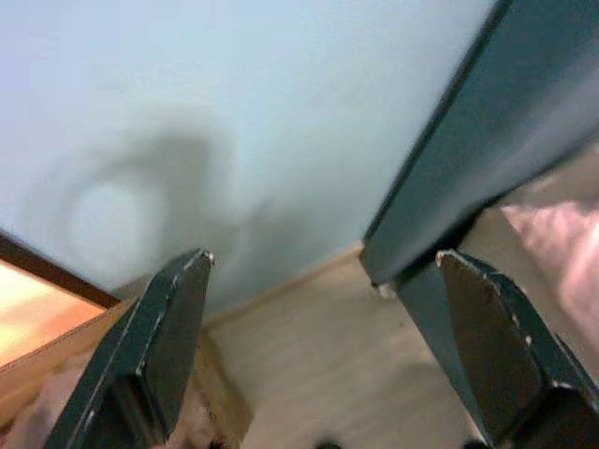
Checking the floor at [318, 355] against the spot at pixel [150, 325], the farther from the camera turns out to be the floor at [318, 355].
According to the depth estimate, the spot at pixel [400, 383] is 78.9 cm from the camera.
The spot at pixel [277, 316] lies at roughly 82.8 cm from the camera.
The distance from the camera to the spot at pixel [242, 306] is 79.5 cm.
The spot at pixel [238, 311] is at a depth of 81.1 cm.
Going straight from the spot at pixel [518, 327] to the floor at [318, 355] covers 77.4 cm.
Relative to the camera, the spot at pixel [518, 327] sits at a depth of 7.5 cm.
